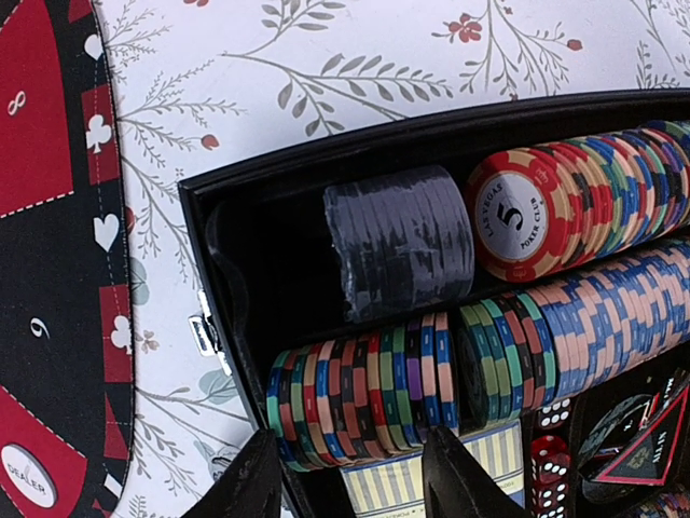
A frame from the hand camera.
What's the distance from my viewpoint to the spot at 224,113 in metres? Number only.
0.122
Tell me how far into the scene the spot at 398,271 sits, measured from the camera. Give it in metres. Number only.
0.087
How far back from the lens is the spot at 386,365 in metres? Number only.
0.092
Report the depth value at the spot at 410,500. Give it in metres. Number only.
0.112
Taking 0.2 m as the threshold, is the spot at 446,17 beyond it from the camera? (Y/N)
N.
